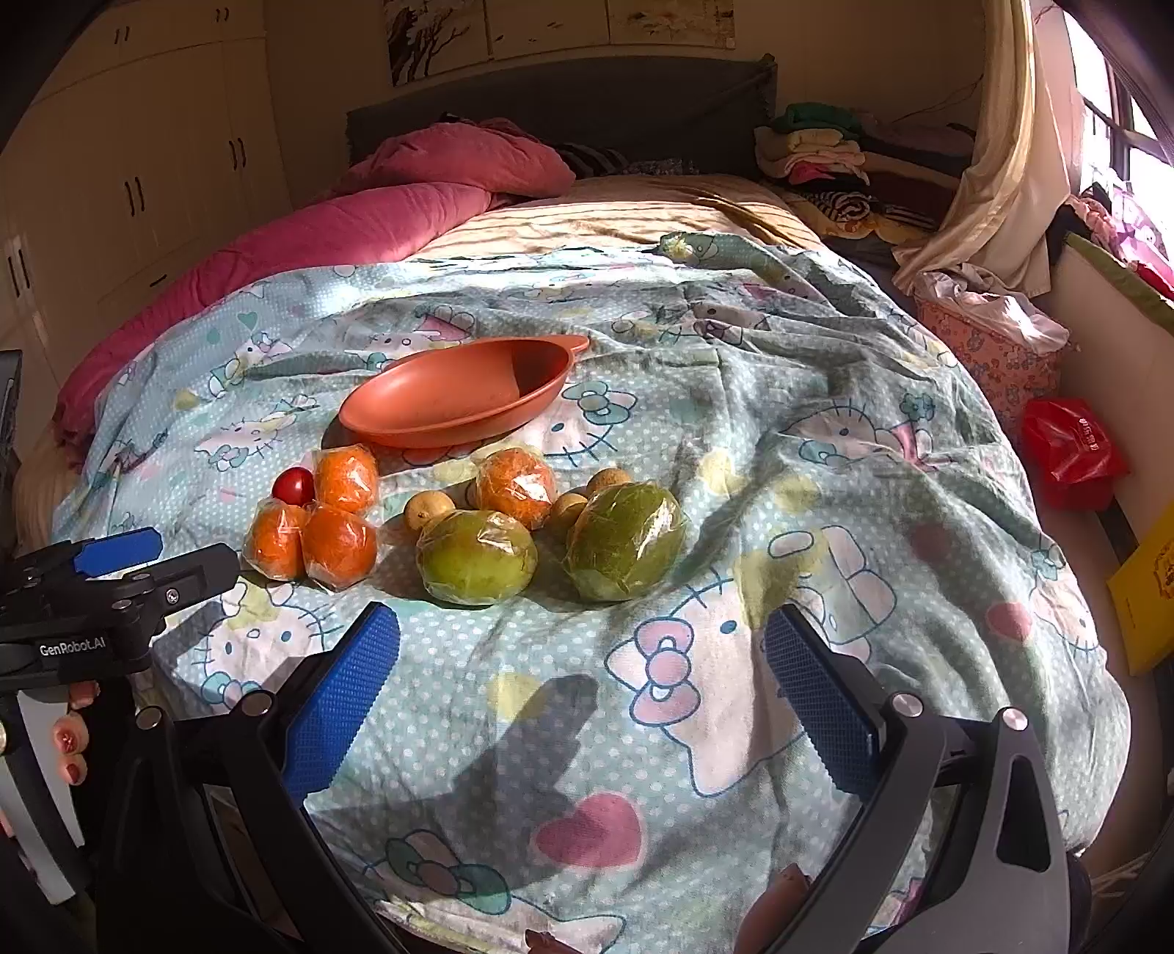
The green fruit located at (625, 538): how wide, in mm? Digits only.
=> 47
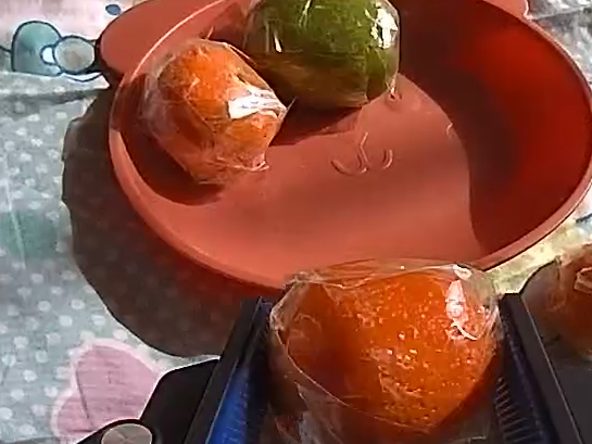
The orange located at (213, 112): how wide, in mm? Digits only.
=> 44
